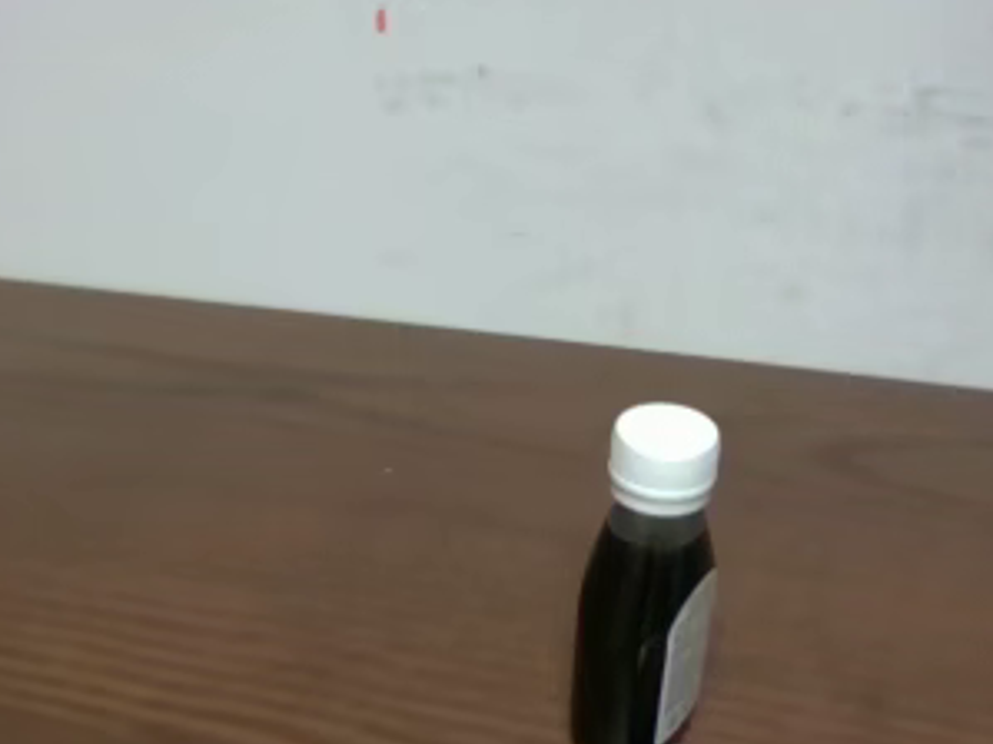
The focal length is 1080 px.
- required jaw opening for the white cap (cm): 3
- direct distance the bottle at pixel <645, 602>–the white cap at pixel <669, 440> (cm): 5
